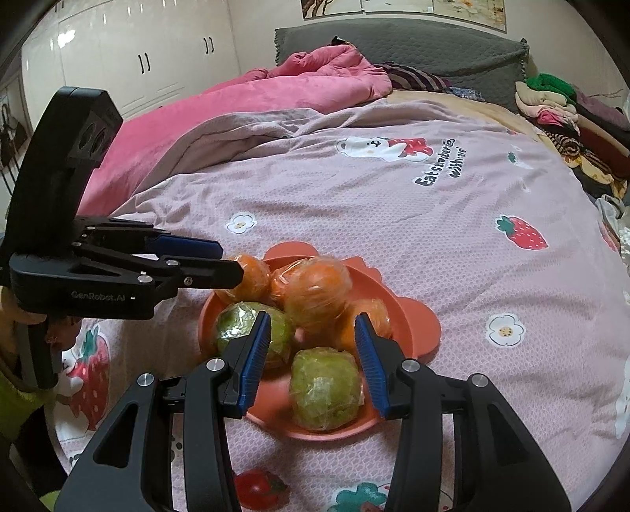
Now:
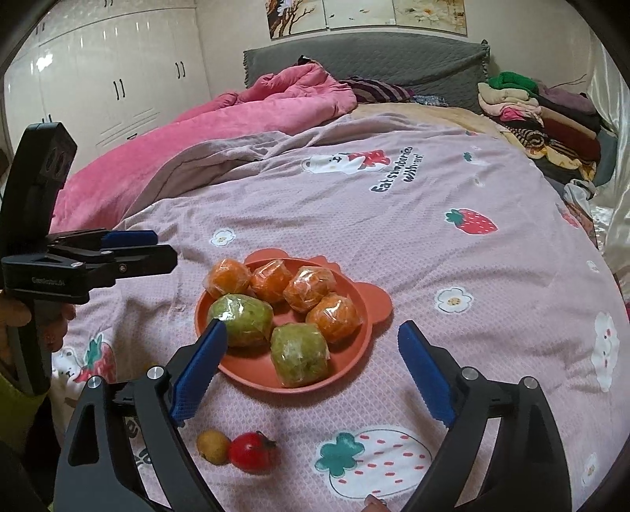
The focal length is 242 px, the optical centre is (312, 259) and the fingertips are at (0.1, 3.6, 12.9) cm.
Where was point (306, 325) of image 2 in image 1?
[337, 356]
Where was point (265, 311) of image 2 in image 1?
[286, 327]
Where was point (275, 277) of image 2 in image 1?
[301, 283]
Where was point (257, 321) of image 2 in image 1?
[275, 341]
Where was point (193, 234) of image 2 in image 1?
[208, 218]
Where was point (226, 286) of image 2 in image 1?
[239, 291]
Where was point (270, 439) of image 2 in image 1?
[279, 478]
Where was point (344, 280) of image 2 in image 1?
[385, 292]
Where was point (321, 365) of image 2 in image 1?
[351, 411]
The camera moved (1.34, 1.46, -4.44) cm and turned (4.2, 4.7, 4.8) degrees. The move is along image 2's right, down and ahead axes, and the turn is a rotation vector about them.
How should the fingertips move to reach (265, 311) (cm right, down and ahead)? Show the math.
In image 1: (286, 327)
Lens distortion: small
With the camera's turn undone = (286, 327) rotated by (-4.2, -4.7, -4.8) degrees = (272, 350)
Disparity in y = 350 - 311 = 39 px
Pixels from centre = 350 - 259 = 91 px
Depth = (focal length * move down - pixels from centre * move ahead) / disparity = (242 * 1.46 - 91 * (-4.44)) / 39 = (353.32 - (-404.04)) / 39 = 757.36 / 39 = 19.4 cm
Right of the camera ~ -3.9 cm
Down from the camera ~ 4.3 cm
From the fingertips = (right, down, depth) - fingertips = (-3.9, 4.3, 19.4) - (0.1, 3.6, 12.9) = (-4.0, 0.7, 6.5) cm
Would the fingertips close on that exact spot? no
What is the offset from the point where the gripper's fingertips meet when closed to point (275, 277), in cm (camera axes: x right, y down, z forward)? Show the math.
In image 1: (301, 283)
Lens distortion: small
With the camera's turn undone = (301, 283) rotated by (-4.2, -4.7, -4.8) degrees = (284, 303)
Disparity in y = 303 - 277 = 26 px
Pixels from centre = 303 - 259 = 44 px
Depth = (focal length * move down - pixels from centre * move ahead) / disparity = (242 * 1.46 - 44 * (-4.44)) / 26 = (353.32 - (-195.36)) / 26 = 548.68 / 26 = 21.1 cm
Right of the camera = (x - centre x) * depth / focal length = (275 - 312) * 21.1 / 242 = -3.2 cm
Down from the camera = (y - centre y) * depth / focal length = (277 - 259) * 21.1 / 242 = 1.6 cm
From the fingertips = (right, down, depth) - fingertips = (-3.2, 1.6, 21.1) - (0.1, 3.6, 12.9) = (-3.3, -2.0, 8.2) cm
Would the fingertips close on that exact spot? no
